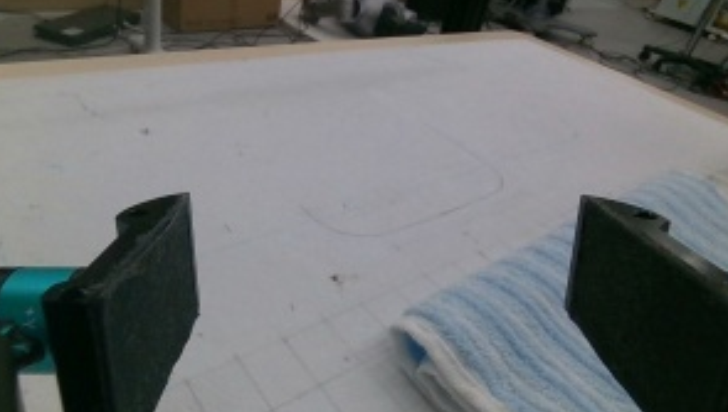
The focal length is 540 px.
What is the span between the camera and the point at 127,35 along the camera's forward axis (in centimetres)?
205.8

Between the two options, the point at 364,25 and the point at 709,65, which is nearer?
the point at 364,25

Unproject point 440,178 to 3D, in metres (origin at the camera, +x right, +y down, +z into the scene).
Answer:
(0.046, -0.017, 0.334)

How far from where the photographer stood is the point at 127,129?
305 millimetres

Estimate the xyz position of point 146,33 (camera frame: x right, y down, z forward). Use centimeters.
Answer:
(-78.9, -62.7, 188.8)

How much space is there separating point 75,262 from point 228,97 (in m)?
0.19

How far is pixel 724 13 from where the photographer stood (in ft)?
12.29

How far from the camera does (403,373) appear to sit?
0.662ft

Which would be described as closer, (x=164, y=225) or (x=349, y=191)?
(x=164, y=225)

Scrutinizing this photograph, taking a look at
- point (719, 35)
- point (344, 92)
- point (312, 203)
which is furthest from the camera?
point (719, 35)

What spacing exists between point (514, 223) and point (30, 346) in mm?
270

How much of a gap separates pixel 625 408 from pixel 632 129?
1.094 feet

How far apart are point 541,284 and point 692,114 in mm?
401

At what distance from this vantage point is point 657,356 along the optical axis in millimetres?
80

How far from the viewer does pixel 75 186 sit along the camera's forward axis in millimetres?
252

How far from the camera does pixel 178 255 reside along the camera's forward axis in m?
0.09

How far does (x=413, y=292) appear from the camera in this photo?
0.791ft

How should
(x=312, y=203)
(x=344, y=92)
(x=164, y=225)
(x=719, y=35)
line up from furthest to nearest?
(x=719, y=35), (x=344, y=92), (x=312, y=203), (x=164, y=225)

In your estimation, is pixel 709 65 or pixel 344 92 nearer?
pixel 344 92

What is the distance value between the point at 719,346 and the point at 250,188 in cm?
23.9

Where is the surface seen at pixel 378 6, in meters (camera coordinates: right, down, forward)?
(0.065, -0.940, 2.517)

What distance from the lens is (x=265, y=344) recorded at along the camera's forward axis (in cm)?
19.9

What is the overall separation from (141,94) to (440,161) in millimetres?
202
